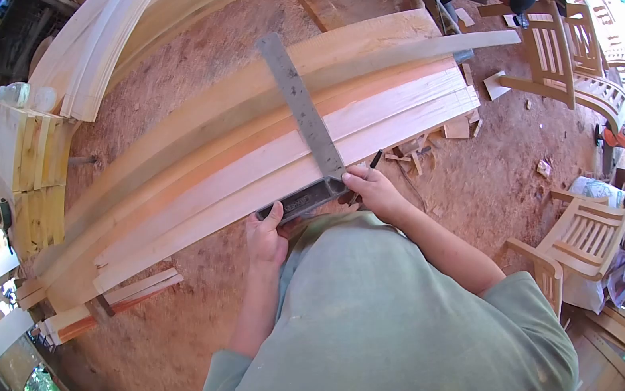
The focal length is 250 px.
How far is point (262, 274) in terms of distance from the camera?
423 mm

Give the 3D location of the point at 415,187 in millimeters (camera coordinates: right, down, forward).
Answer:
(608, -50, 1366)

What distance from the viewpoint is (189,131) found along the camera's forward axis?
47.3 cm

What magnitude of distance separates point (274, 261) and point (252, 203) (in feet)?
0.384

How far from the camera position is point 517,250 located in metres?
1.357

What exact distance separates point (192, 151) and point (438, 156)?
4.297ft

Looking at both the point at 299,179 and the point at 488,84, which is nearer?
the point at 299,179

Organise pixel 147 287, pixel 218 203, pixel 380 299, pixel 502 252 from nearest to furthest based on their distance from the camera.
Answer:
pixel 380 299 → pixel 218 203 → pixel 147 287 → pixel 502 252

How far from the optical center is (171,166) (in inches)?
18.60

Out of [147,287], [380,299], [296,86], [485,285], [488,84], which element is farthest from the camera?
[488,84]

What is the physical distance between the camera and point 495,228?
137.4 cm

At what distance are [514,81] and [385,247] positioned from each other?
5.797 feet

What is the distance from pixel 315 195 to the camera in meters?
0.465

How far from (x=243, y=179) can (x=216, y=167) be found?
68 mm

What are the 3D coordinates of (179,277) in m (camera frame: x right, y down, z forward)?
(-0.867, 0.522, 1.352)

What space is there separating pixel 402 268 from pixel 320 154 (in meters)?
0.251

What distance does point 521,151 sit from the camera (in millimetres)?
1269

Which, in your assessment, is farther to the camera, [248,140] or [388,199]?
[248,140]

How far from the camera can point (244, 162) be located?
454 millimetres

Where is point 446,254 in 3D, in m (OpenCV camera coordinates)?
(0.225, 0.098, 0.358)

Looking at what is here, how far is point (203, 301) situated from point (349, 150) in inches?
57.29

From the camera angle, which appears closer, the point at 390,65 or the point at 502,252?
the point at 390,65

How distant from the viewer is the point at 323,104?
49.1cm
